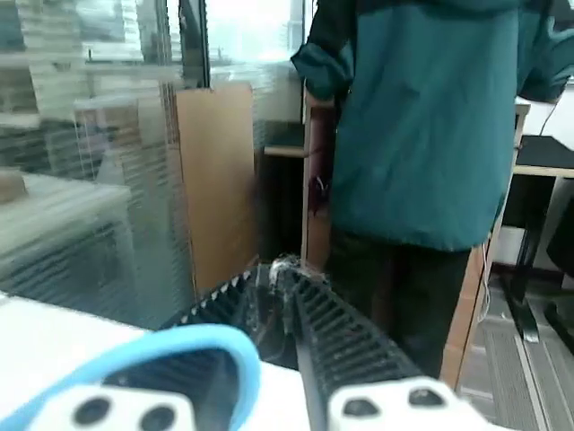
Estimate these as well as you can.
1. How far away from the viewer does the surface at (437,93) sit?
70.0 centimeters.
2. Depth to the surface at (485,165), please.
72.1 centimeters.
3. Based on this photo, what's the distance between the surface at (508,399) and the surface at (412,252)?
87.7 centimeters.
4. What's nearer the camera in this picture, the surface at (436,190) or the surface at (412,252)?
The surface at (436,190).
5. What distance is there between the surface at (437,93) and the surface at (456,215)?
22.3 centimeters.
